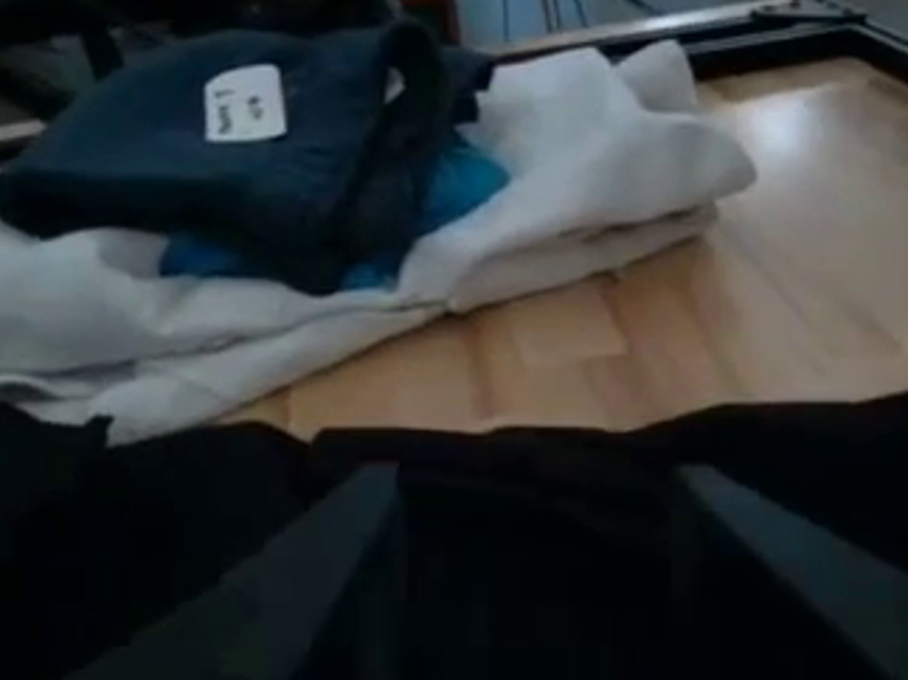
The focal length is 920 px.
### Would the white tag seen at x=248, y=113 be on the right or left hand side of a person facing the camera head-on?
right

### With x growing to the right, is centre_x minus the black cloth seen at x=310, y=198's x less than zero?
no

